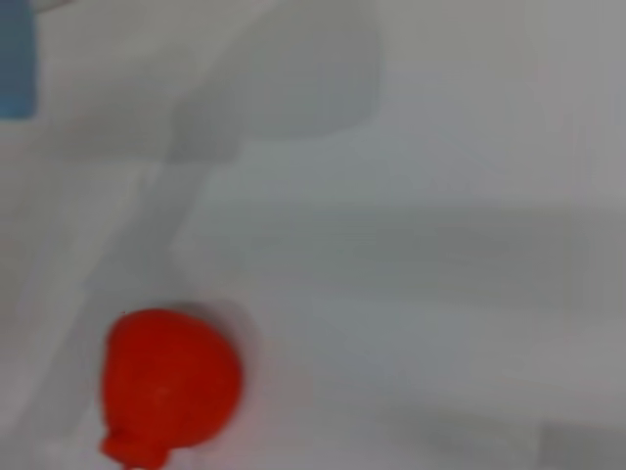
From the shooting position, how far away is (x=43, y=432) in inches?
16.58

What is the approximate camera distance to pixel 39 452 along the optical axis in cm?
41.6

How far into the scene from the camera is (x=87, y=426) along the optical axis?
397 mm

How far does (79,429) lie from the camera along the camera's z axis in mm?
401
